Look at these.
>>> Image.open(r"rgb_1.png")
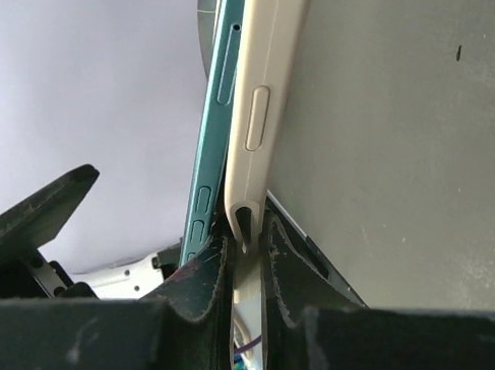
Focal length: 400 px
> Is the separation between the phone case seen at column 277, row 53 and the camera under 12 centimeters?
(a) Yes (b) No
(a) Yes
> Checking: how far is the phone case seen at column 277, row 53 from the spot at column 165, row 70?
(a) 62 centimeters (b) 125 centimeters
(a) 62 centimeters
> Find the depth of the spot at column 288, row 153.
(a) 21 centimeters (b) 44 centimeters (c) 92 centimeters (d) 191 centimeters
(b) 44 centimeters
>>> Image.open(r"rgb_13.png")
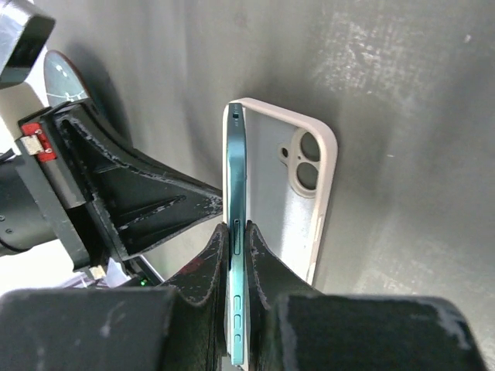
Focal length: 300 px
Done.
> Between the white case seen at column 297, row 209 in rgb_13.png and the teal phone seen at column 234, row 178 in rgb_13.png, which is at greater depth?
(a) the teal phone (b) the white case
(b) the white case
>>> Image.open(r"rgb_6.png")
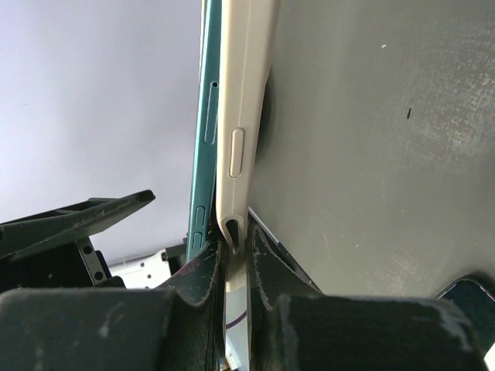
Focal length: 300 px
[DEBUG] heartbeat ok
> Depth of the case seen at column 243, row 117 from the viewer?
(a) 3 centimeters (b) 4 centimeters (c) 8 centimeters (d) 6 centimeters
(c) 8 centimeters
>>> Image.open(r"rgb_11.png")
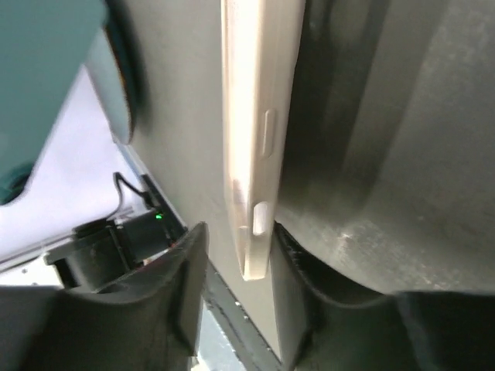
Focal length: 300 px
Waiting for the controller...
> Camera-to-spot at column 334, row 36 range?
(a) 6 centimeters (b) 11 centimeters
(b) 11 centimeters
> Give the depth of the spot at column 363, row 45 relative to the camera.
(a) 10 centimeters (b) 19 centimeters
(a) 10 centimeters
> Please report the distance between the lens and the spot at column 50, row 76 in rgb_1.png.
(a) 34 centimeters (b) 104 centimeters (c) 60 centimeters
(c) 60 centimeters
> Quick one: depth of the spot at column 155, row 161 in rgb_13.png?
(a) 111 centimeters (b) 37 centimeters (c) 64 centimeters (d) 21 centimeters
(d) 21 centimeters
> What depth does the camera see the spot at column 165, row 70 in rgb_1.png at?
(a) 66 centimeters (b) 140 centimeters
(a) 66 centimeters
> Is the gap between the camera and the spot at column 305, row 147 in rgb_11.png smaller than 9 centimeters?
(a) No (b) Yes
(a) No
